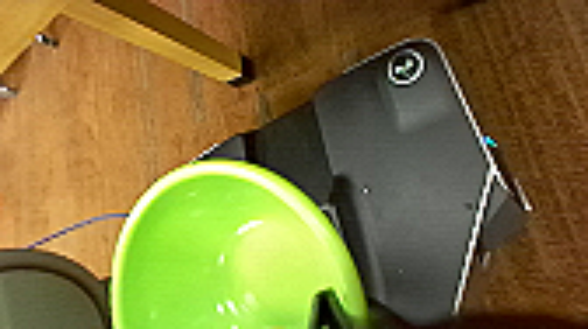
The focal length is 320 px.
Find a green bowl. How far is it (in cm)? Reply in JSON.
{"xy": [232, 250], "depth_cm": 16.3}
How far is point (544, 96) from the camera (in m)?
0.61
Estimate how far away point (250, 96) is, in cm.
103.3
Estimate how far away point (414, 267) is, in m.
0.43
